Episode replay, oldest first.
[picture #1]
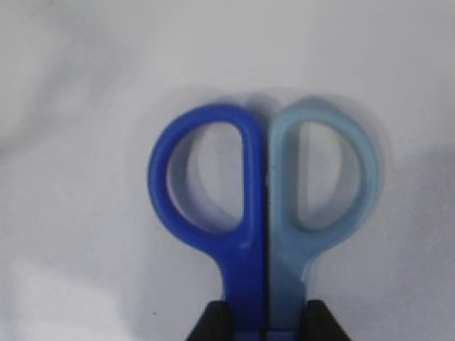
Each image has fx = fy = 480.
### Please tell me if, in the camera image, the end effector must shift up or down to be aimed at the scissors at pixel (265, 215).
up

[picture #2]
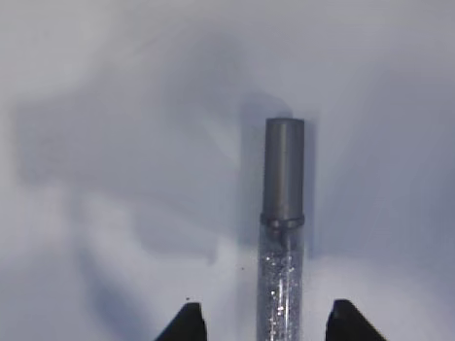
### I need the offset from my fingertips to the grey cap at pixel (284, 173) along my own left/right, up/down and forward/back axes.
0.7 cm to the right / 2.6 cm up / 3.4 cm forward

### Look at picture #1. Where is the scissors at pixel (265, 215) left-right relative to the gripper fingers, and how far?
0.1 cm to the right

